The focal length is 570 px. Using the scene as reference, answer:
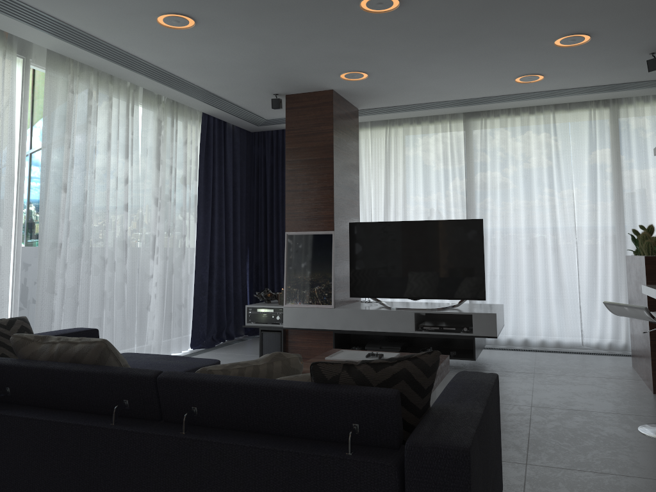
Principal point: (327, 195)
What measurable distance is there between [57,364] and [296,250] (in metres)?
3.36

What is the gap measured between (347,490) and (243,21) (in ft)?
10.0

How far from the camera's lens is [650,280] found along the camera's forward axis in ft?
13.3

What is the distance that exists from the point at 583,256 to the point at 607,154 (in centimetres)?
109

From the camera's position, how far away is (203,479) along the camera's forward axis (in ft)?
5.59

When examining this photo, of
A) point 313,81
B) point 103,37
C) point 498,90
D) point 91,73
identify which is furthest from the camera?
point 498,90

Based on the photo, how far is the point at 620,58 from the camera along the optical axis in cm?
458

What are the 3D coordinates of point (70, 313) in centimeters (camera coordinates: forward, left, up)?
(444, 202, -93)

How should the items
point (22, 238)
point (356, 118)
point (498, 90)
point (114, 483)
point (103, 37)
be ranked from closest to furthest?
point (114, 483) → point (103, 37) → point (22, 238) → point (498, 90) → point (356, 118)

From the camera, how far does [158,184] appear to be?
17.8 feet

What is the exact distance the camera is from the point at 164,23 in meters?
3.81

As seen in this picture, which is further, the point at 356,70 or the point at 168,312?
the point at 168,312

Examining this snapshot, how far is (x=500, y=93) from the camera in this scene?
5.55 m

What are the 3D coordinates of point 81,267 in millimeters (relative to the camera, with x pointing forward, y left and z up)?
(4513, 1969, -574)

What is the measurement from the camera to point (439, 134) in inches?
257

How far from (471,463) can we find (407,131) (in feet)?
17.6

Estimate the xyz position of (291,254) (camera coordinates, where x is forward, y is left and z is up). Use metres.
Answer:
(5.36, 0.34, -0.55)

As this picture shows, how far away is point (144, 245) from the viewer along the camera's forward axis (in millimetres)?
5336

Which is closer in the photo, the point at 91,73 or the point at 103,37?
the point at 103,37

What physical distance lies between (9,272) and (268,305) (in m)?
2.26

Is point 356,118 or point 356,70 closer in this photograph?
point 356,70

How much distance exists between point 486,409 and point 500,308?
133 inches

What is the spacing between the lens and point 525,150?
608cm
